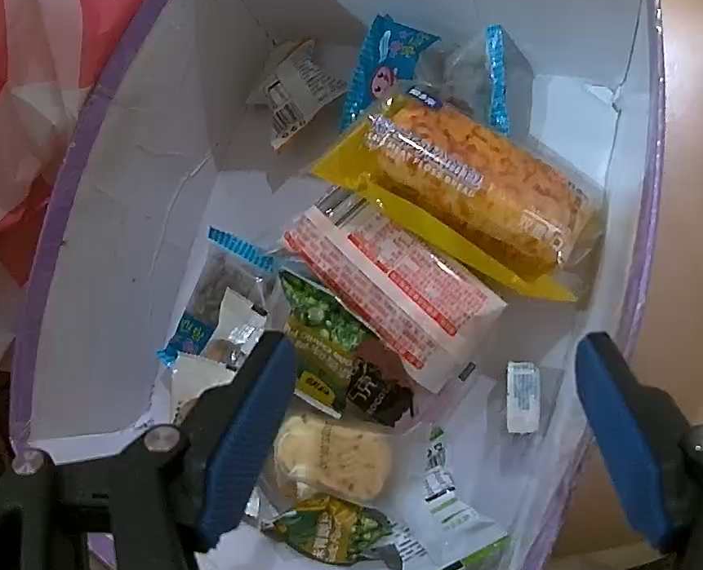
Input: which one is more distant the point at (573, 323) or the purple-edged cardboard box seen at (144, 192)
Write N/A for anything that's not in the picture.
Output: It's the purple-edged cardboard box seen at (144, 192).
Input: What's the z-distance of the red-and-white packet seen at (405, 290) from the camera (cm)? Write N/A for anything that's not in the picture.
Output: Looks like 20.8 cm.
